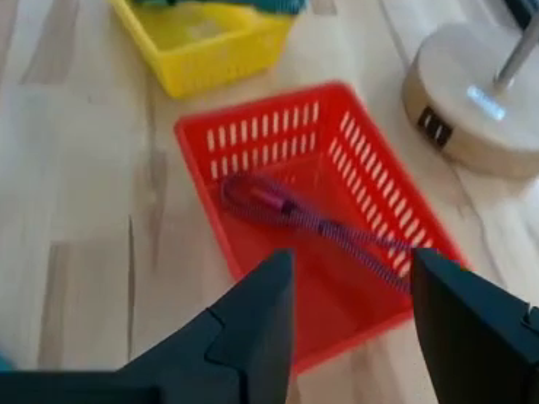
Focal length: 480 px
**Question:** The yellow basket at <209, 43> is where the red basket at <302, 137> has to end up. Which way does it move, left or right?
**Answer:** Left

**Question:** In image coordinates, must the yellow basket at <209, 43> move up or down to reach the red basket at <302, 137>?
**Answer:** Down

